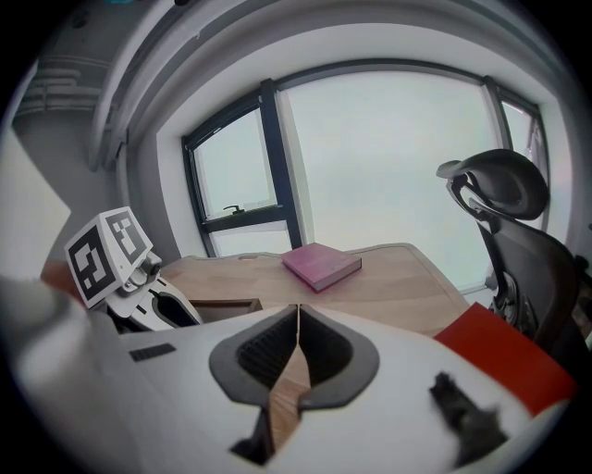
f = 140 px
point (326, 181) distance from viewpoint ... 82.8 cm.
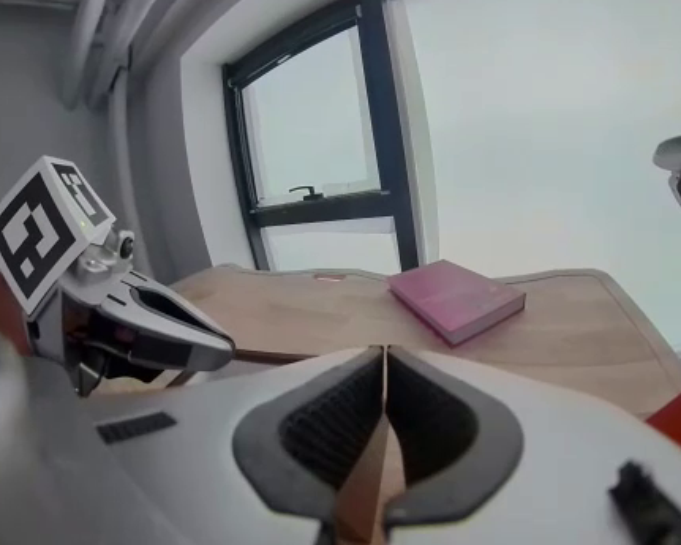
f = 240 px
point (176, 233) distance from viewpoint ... 132.6 cm.
